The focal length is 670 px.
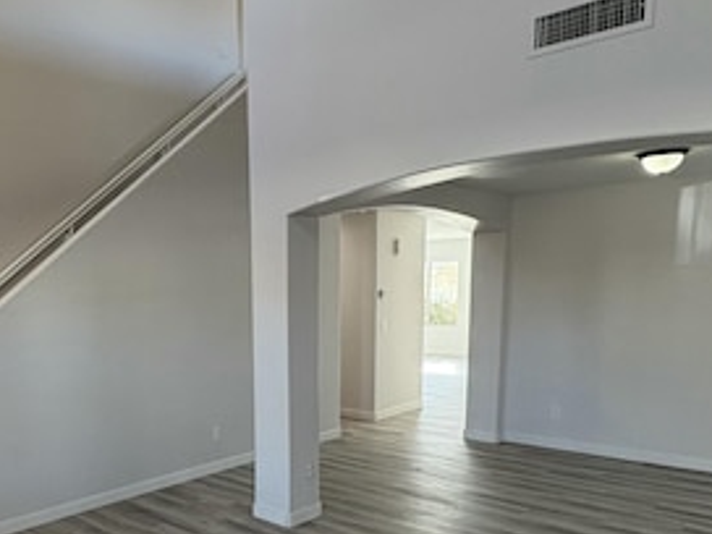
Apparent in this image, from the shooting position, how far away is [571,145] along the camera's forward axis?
3.66m

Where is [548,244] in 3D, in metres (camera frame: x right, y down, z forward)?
(1.89, -0.14, 7.83)

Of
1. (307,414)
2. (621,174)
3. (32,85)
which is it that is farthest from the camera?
(621,174)

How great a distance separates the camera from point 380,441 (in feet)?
24.8

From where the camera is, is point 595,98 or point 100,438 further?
point 100,438

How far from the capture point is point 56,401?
185 inches

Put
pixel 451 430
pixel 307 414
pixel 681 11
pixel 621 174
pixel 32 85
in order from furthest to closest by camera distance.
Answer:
pixel 451 430 > pixel 621 174 > pixel 32 85 > pixel 307 414 > pixel 681 11

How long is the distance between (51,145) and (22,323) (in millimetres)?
2190

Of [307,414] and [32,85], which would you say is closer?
[307,414]

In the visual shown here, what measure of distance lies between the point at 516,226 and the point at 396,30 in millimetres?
4102

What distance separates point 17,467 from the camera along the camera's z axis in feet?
14.4

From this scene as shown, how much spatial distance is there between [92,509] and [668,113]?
4.49 m

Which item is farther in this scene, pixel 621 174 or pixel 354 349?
pixel 354 349

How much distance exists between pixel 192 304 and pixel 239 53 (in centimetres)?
381

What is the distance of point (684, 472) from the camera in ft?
22.2

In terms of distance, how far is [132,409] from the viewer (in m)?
5.28

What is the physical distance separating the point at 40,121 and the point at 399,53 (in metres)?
3.53

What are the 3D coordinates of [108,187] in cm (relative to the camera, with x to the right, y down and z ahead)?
(-233, -73, 607)

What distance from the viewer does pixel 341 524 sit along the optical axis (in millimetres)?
4845

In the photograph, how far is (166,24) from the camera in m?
7.31

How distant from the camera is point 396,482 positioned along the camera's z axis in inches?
236

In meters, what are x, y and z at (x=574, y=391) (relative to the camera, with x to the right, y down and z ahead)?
(2.17, 1.38, 7.53)

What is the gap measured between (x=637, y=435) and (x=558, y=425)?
736 millimetres
